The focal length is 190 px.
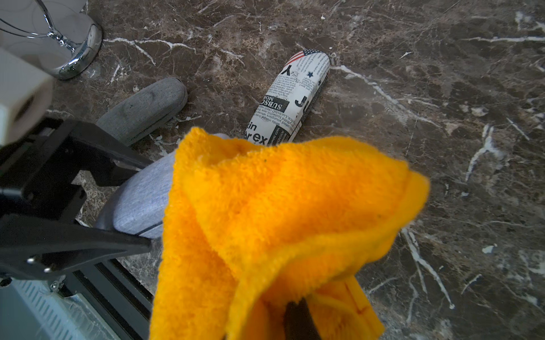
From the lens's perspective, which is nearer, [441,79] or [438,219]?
[438,219]

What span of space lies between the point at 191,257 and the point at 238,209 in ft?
0.109

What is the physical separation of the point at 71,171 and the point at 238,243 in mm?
190

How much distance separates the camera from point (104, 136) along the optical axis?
6.62 inches

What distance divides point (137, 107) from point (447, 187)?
1.425 ft

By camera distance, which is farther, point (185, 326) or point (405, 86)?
point (405, 86)

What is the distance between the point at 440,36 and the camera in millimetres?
259

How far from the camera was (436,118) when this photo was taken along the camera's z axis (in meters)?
0.237

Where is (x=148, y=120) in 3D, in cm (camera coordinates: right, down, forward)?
(-19.1, -7.0, 29.8)

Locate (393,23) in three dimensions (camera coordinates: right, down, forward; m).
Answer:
(0.178, -0.198, 0.277)

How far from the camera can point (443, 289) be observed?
0.199m

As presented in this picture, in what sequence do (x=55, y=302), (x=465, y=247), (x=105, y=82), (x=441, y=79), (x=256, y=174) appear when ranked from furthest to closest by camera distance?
(x=105, y=82) > (x=55, y=302) > (x=441, y=79) > (x=465, y=247) > (x=256, y=174)

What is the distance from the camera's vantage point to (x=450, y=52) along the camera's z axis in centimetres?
25.1

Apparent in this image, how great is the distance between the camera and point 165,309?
8.4 centimetres

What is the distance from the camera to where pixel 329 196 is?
0.070 m

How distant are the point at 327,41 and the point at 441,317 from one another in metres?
0.351

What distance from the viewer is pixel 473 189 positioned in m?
0.213
